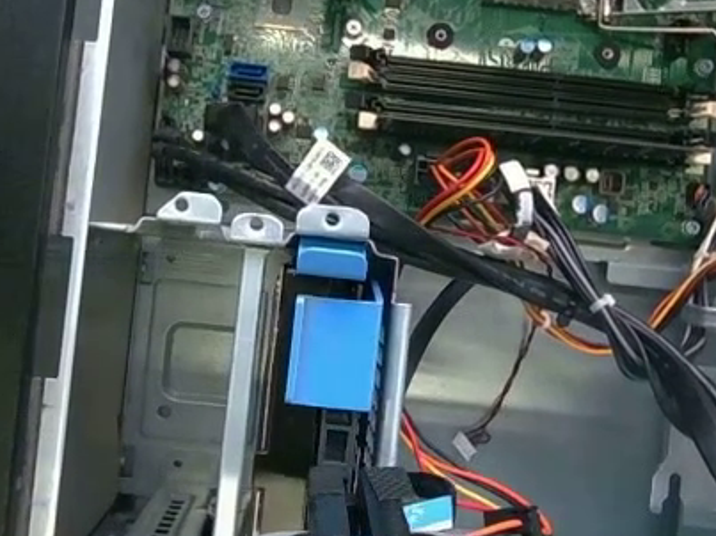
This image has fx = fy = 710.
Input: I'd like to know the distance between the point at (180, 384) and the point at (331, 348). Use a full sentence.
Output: A straight line from the point at (180, 384) to the point at (331, 348) would be 17.0 centimetres long.
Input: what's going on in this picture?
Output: it's a look inside an open computer case, with a green circuit board, bundles of cables and a metal bay with blue plastic parts.
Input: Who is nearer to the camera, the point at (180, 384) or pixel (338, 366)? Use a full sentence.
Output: Between pixel (338, 366) and the point at (180, 384), the nearer to the camera turns out to be pixel (338, 366).
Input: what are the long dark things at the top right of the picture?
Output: those are memory slots on the green circuit board.
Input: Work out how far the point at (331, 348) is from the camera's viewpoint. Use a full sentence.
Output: By my estimate, the point at (331, 348) is 16.9 centimetres from the camera.
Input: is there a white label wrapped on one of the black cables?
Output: yes, there is
